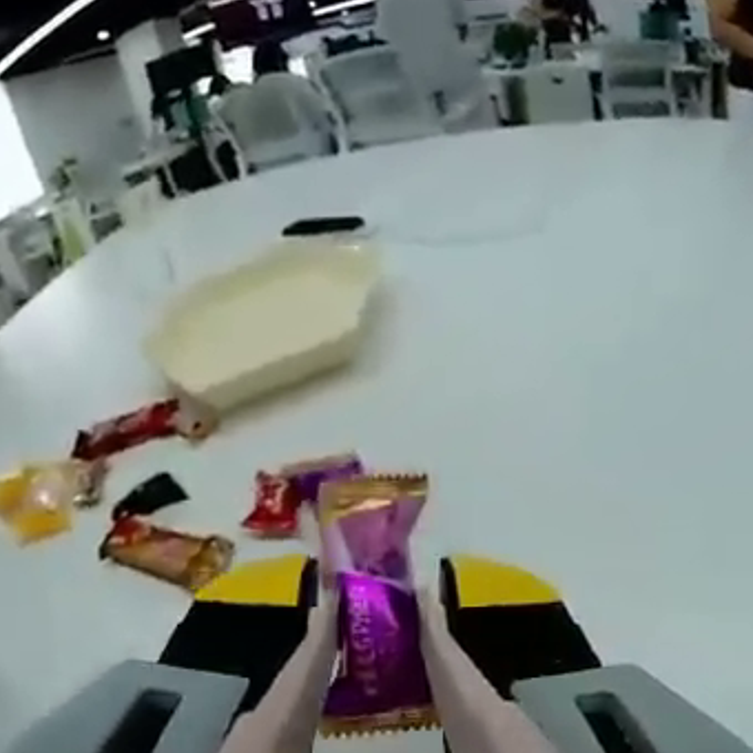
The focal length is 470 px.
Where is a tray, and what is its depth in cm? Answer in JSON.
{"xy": [275, 322], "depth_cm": 39.8}
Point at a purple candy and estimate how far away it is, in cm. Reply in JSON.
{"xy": [379, 694], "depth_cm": 8.4}
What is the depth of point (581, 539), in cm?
18.3
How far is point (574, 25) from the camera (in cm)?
290.5
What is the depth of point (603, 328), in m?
0.299
